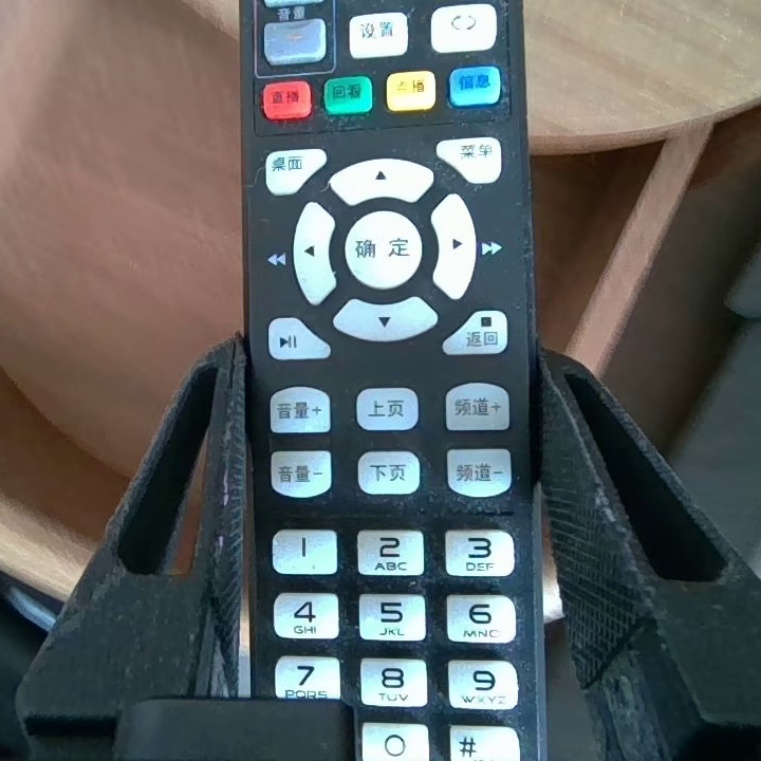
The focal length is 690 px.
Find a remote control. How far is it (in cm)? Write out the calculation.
Location: (396, 632)
Endpoints: (249, 382), (533, 378)
Apparent span = √((533 - 249)² + (382 - 378)²) = 284 px
Actual span ≈ 4.5 cm
Depth = focal length · actual span / apparent span = 690 · 4.5 / 284 = 10.9 cm
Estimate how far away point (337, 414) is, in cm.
11.0
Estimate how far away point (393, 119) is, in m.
0.11
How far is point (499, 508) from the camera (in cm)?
10.7
